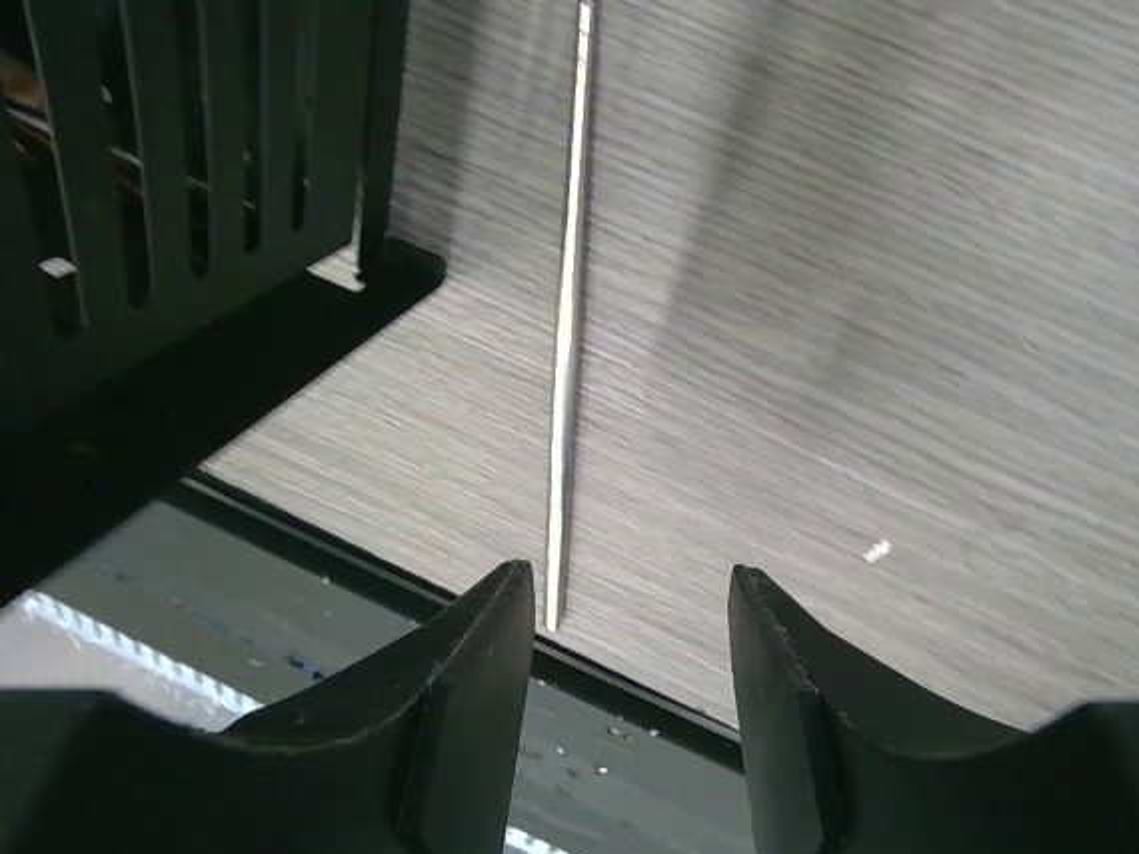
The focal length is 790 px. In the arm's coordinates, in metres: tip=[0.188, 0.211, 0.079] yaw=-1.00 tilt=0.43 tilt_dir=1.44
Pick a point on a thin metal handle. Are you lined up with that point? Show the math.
Thin metal handle: at (588, 39)
Going straight down, the gripper lands at: (716, 412)
Gap right in the image ≈ -0.031 m
Gap up in the image ≈ 0.083 m
Image right, in the arm's axes = (cos(yaw), sin(yaw)) = (cos(-1.00), sin(-1.00)) = (0.540, -0.841)
Image up, in the arm's axes = (-sin(yaw), cos(yaw)) = (0.841, 0.540)
Move = gap right · image right + gap up · image up = -0.031 · (0.540, -0.841) + 0.083 · (0.841, 0.540) = (0.053, 0.071) m
Target = tip + move = (0.188, 0.211) + (0.053, 0.071) = (0.241, 0.282) m
Length of the move = √(0.053² + 0.071²) = 0.089 m
Lined up (within 0.02 m)? 0.089 ≥ 0.02, so no
